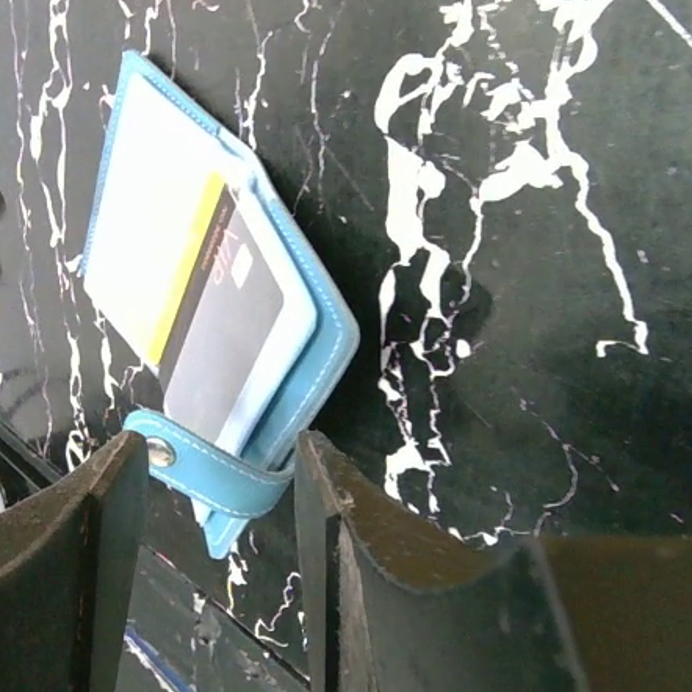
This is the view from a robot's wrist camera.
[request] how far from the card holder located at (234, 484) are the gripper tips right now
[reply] Distance is 0.036 meters.
